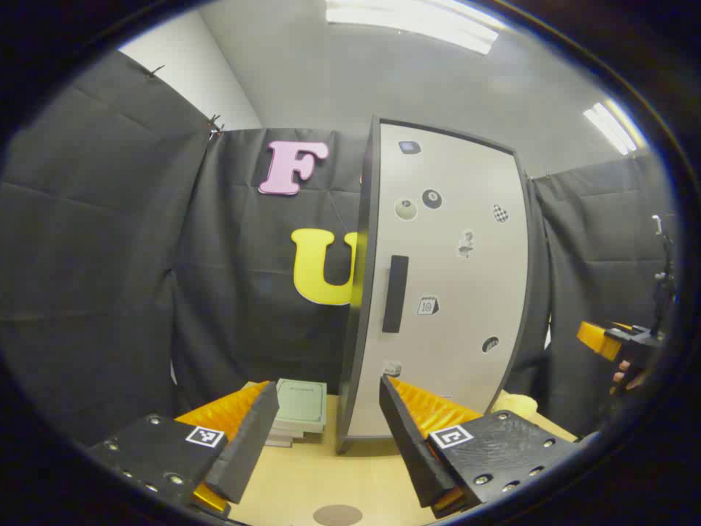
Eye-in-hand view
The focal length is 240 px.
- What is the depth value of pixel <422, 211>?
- around 427 mm
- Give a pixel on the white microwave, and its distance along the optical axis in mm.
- not in this picture
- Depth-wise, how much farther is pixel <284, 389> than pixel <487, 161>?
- around 202 mm
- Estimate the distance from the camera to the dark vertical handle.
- around 401 mm
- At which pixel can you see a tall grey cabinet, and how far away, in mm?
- <447, 277>, 421 mm
